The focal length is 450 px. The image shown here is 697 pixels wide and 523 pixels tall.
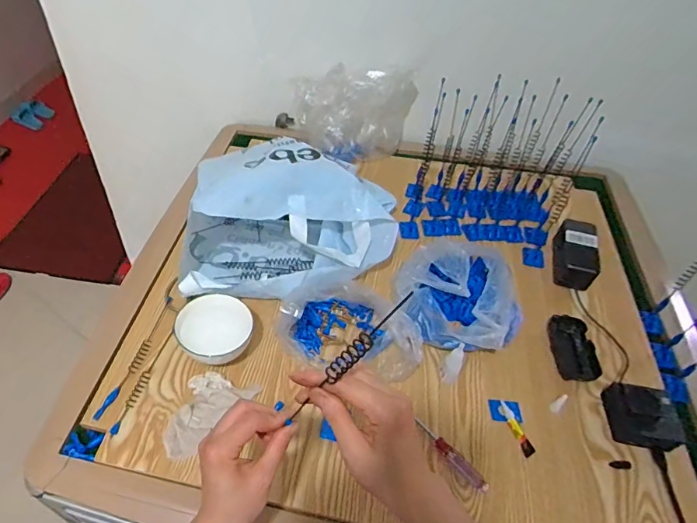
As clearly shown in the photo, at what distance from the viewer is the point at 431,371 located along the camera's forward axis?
686 mm

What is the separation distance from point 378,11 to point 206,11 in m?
0.427

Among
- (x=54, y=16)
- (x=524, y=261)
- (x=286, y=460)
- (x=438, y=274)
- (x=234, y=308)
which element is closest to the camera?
(x=286, y=460)

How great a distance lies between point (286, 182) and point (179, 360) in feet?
1.099

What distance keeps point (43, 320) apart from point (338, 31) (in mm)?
1695

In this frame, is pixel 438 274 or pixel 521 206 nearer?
pixel 438 274

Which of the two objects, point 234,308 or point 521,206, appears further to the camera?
point 521,206

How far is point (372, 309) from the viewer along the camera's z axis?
0.750 metres

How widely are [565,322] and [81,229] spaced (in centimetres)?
204.3

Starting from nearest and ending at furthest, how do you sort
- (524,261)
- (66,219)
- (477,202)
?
(524,261) < (477,202) < (66,219)

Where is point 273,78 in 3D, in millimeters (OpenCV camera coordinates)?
(-213, -488, 1256)

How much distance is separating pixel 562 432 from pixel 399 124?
764mm

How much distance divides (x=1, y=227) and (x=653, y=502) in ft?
8.320

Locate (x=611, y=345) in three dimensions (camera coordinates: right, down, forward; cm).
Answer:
(39.8, 13.5, 76.8)

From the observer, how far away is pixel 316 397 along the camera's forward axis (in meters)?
0.336

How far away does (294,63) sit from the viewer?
1.242 m

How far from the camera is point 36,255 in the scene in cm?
188.7

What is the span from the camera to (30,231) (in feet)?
6.217

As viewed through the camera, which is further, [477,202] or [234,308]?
[477,202]

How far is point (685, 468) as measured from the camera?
63.6 centimetres

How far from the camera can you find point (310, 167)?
780mm

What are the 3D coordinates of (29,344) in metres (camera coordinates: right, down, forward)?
(-1.394, 0.359, 1.757)

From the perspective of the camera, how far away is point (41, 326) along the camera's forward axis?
5.973ft
